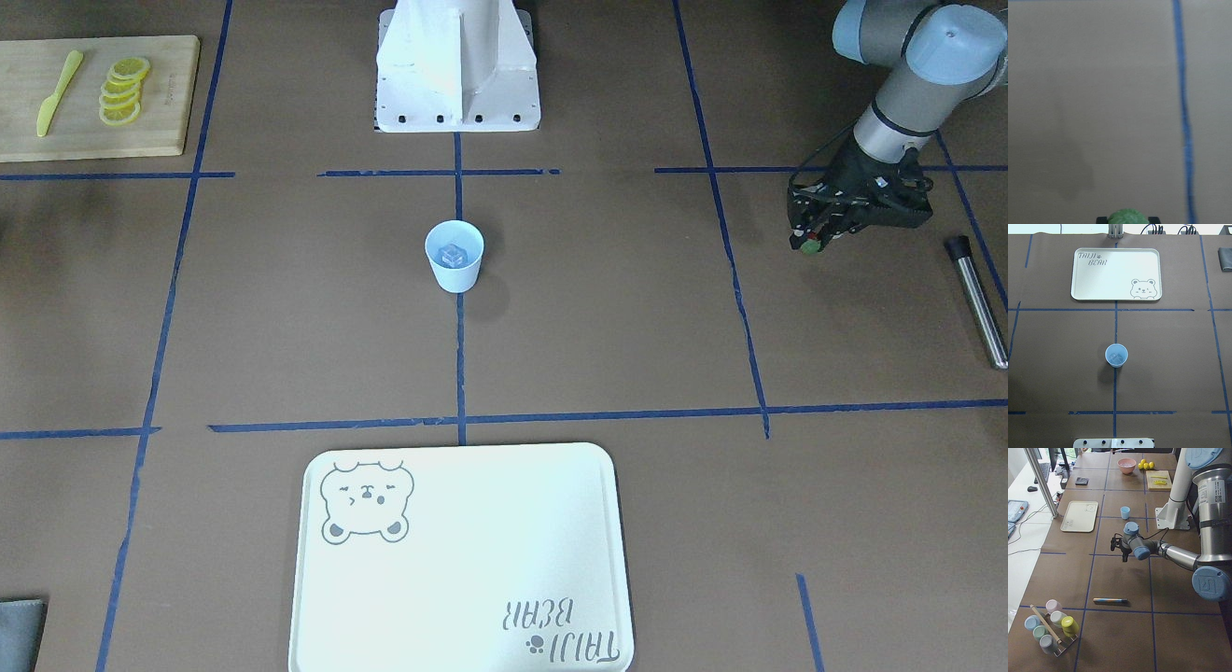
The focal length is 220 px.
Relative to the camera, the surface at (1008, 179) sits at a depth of 204 millimeters.
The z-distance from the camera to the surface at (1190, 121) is 230 millimeters.
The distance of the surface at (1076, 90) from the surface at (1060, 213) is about 121 millimeters.
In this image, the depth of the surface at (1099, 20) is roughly 231 millimeters.
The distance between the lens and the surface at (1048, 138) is 212 millimeters.
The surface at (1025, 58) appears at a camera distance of 218 millimeters.
